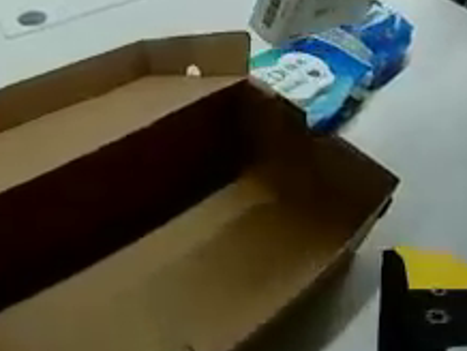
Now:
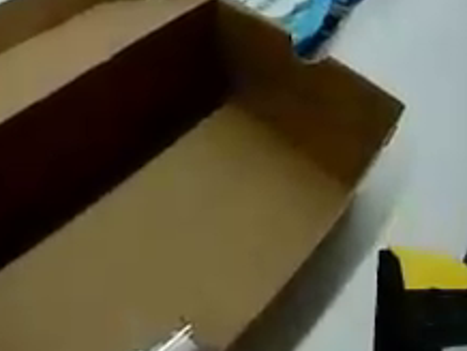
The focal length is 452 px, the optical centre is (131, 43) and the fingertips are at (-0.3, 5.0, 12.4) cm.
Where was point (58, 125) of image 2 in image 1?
[100, 176]
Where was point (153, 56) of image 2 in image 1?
[184, 127]
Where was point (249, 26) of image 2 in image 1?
[270, 107]
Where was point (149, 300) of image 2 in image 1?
[162, 330]
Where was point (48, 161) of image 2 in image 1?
[87, 207]
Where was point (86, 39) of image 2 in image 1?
[130, 106]
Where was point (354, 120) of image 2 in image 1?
[354, 192]
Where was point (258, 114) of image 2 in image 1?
[274, 183]
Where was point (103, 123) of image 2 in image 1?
[138, 179]
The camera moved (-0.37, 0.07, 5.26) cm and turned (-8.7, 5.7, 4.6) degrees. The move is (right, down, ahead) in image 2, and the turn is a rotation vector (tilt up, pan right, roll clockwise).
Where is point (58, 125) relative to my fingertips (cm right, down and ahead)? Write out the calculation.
In image 1: (100, 176)
Lens distortion: too large to triangulate
Depth ≈ 25.7 cm
Right of the camera = (x - centre x) * depth / focal length = (58 - 131) * 25.7 / 452 = -4.2 cm
Down from the camera = (y - centre y) * depth / focal length = (125 - 43) * 25.7 / 452 = 4.7 cm
Offset = (right, down, depth) - fingertips = (-4.2, 4.7, 25.7) - (-0.3, 5.0, 12.4) = (-3.9, -0.3, 13.3) cm
Would closing now pinch that exact spot? no
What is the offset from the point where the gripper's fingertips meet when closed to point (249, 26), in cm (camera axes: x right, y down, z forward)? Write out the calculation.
In image 1: (270, 107)
Lens distortion: too large to triangulate
Depth ≈ 30.2 cm
Right of the camera ≈ 8.1 cm
Down from the camera ≈ -1.1 cm
Offset = (right, down, depth) - fingertips = (8.1, -1.1, 30.2) - (-0.3, 5.0, 12.4) = (8.4, -6.1, 17.8) cm
Would closing now pinch that exact spot? no
